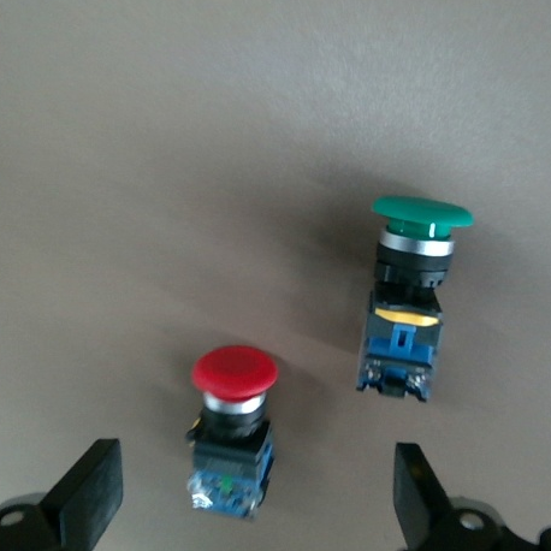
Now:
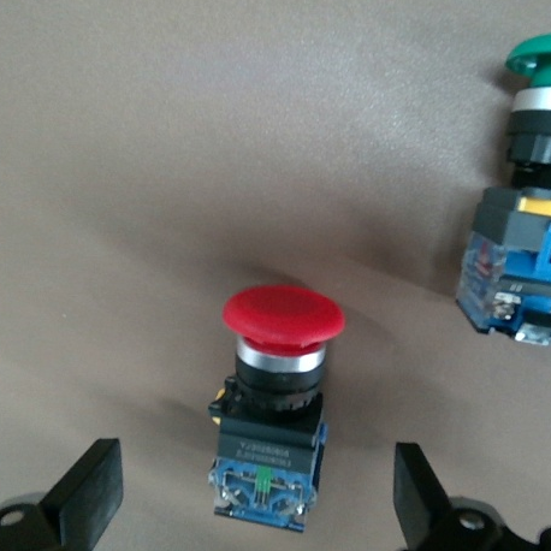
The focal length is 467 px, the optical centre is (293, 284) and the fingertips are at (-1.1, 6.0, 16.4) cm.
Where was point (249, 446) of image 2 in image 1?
[214, 461]
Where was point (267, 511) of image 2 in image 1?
[229, 507]
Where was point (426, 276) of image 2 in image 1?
[338, 339]
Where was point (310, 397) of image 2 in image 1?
[255, 428]
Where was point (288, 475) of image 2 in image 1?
[242, 481]
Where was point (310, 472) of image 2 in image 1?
[257, 478]
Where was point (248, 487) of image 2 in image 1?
[215, 490]
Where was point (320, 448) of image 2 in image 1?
[269, 459]
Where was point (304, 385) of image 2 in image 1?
[249, 421]
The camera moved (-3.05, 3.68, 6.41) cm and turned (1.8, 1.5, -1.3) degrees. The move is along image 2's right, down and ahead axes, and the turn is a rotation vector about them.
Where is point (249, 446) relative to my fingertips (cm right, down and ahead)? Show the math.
In image 1: (214, 461)
Lens distortion: small
With the camera's turn undone = (214, 461) rotated by (-1.8, -1.5, 1.3) degrees = (196, 477)
Shift in x = 196 - 249 = -53 px
Pixels from centre = 196 - 293 = -97 px
Depth = (focal length * move right - pixels from centre * move ahead) / shift = (467 * (-3.05) - (-97) * 6.41) / (-53) = (-1424.35 - (-621.77)) / (-53) = -802.58 / (-53) = 15.1 cm
Right of the camera = (x - centre x) * depth / focal length = (249 - 293) * 15.1 / 467 = -1.4 cm
Down from the camera = (y - centre y) * depth / focal length = (446 - 284) * 15.1 / 467 = 5.2 cm
Offset = (right, down, depth) - fingertips = (-1.4, 5.2, 15.1) - (-1.1, 6.0, 16.4) = (-0.3, -0.8, -1.3) cm
Would the fingertips close on that exact spot? yes
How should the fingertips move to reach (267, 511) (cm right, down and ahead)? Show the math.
In image 1: (229, 507)
Lens distortion: small
With the camera's turn undone = (229, 507) rotated by (-1.8, -1.5, 1.3) degrees = (210, 525)
Shift in x = 210 - 267 = -57 px
Pixels from centre = 210 - 293 = -83 px
Depth = (focal length * move right - pixels from centre * move ahead) / shift = (467 * (-3.05) - (-83) * 6.41) / (-57) = (-1424.35 - (-532.03)) / (-57) = -892.32 / (-57) = 15.7 cm
Right of the camera = (x - centre x) * depth / focal length = (267 - 293) * 15.7 / 467 = -0.9 cm
Down from the camera = (y - centre y) * depth / focal length = (511 - 284) * 15.7 / 467 = 7.6 cm
Offset = (right, down, depth) - fingertips = (-0.9, 7.6, 15.7) - (-1.1, 6.0, 16.4) = (0.2, 1.6, -0.7) cm
Would the fingertips close on that exact spot? maybe
